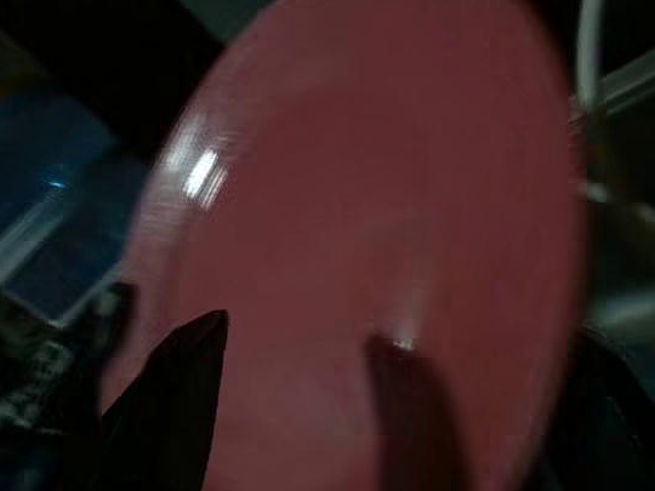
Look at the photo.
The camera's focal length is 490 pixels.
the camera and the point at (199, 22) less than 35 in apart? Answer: yes
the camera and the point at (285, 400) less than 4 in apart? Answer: no
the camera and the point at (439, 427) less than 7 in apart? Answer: yes
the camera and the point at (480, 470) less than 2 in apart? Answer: no
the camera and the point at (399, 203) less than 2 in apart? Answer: no
